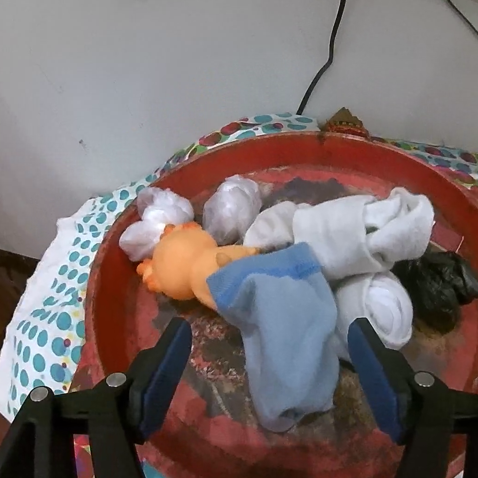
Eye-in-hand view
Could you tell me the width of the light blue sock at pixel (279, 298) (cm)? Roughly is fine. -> Around 5 centimetres, I'd say.
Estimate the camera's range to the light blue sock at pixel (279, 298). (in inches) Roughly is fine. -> The light blue sock at pixel (279, 298) sits about 5 inches away.
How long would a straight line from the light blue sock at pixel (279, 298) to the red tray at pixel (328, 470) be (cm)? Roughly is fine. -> Estimated: 10 centimetres.
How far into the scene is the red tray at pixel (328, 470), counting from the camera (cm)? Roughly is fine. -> It's roughly 12 centimetres from the lens.
